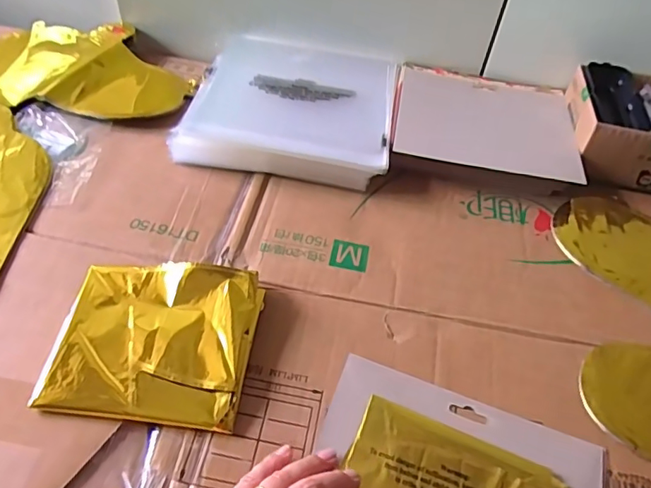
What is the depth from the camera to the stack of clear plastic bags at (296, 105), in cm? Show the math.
Edge pixels: (171, 131), (389, 164)
Actual size across the line of sight ~ 25.2 cm
Apparent size = sqrt((389 - 171)**2 + (164 - 131)**2) = 220 px
Focal length ~ 530 px
Distance from the camera = focal length * actual size / apparent size = 530 * 25.2 / 220 = 60.7 cm
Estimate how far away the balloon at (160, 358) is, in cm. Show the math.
Edge pixels: (29, 405), (257, 275)
Actual size across the line of sight ~ 19.6 cm
Apparent size = sqrt((257 - 29)**2 + (405 - 275)**2) = 262 px
Distance from the camera = focal length * actual size / apparent size = 530 * 19.6 / 262 = 39.6 cm
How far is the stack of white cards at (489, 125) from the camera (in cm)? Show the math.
Edge pixels: (395, 111), (576, 140)
Actual size across the line of sight ~ 20.7 cm
Apparent size = sqrt((576 - 395)**2 + (140 - 111)**2) = 183 px
Distance from the camera = focal length * actual size / apparent size = 530 * 20.7 / 183 = 60.0 cm
